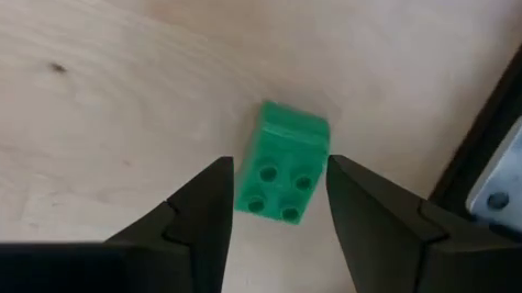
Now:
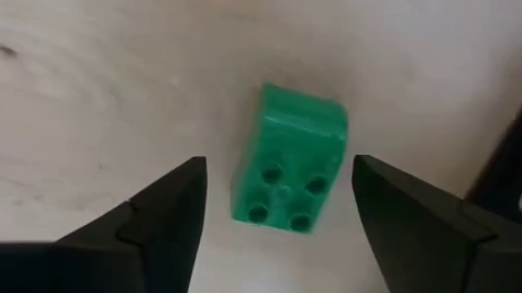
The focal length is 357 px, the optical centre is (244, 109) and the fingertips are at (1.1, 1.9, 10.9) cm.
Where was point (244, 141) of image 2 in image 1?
[245, 146]
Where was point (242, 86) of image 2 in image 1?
[245, 101]
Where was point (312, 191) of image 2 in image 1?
[300, 188]
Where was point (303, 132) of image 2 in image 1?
[294, 141]
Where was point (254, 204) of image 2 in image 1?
[253, 198]
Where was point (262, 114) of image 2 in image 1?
[261, 126]
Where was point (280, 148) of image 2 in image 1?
[276, 154]
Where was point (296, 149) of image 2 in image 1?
[288, 155]
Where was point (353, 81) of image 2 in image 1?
[335, 98]
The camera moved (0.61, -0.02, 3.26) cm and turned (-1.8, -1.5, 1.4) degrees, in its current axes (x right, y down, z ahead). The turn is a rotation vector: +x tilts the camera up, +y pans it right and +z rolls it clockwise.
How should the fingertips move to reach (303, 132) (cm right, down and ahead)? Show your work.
In image 1: (294, 141)
Lens distortion: small
With the camera's turn undone = (294, 141) rotated by (1.8, 1.5, -1.4) degrees = (304, 128)
Shift in y = 128 - 132 = -4 px, too small to triangulate
Depth ≈ 11.4 cm
Right of the camera = (x - centre x) × depth / focal length = (303 - 244) × 11.4 / 357 = 1.9 cm
Down from the camera = (y - centre y) × depth / focal length = (132 - 109) × 11.4 / 357 = 0.7 cm
From the fingertips = (right, down, depth) - fingertips = (1.9, 0.7, 11.4) - (1.1, 1.9, 10.9) = (0.8, -1.2, 0.5) cm
Would the fingertips close on that exact spot? maybe
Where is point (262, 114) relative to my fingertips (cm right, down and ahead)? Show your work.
In image 1: (261, 126)
Lens distortion: small
With the camera's turn undone = (261, 126) rotated by (1.8, 1.5, -1.4) degrees = (271, 114)
Shift in x = 271 - 262 = 9 px, too small to triangulate
Depth ≈ 11.5 cm
Right of the camera = (x - centre x) × depth / focal length = (262 - 244) × 11.5 / 357 = 0.6 cm
Down from the camera = (y - centre y) × depth / focal length = (114 - 109) × 11.5 / 357 = 0.2 cm
From the fingertips = (right, down, depth) - fingertips = (0.6, 0.2, 11.5) - (1.1, 1.9, 10.9) = (-0.5, -1.7, 0.6) cm
Would the fingertips close on that exact spot? maybe
